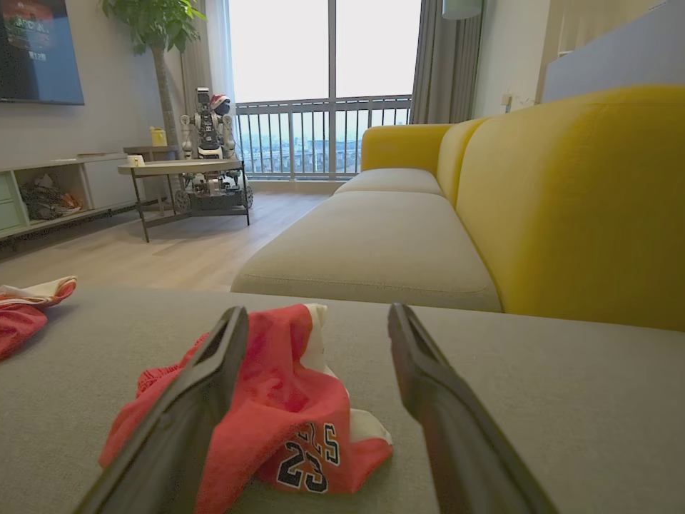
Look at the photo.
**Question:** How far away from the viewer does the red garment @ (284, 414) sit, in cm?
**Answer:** Roughly 20.6 cm from the viewpoint.

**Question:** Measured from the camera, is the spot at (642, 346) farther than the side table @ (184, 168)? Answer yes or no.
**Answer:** no

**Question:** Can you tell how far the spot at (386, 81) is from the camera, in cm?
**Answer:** Its depth is about 387.2 cm.

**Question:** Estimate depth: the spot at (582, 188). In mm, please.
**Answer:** 562 mm, roughly.

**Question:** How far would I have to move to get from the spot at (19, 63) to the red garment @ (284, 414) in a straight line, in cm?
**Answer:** Somewhere around 307.9 cm.

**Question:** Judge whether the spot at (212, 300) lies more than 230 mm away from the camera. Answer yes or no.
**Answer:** yes

